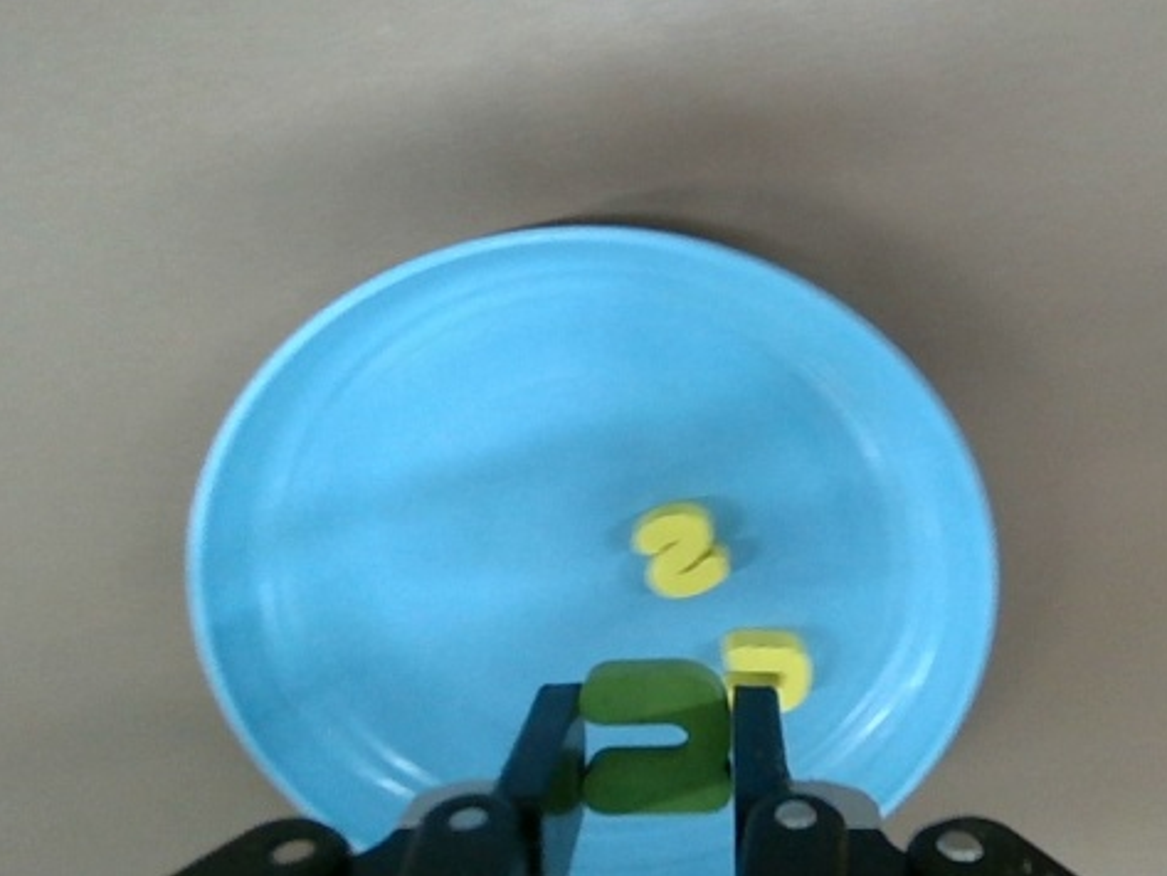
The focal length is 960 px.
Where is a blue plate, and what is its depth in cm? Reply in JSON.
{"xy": [425, 489], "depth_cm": 24.1}
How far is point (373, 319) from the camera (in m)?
0.216
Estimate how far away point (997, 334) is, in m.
0.239
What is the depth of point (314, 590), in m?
0.244
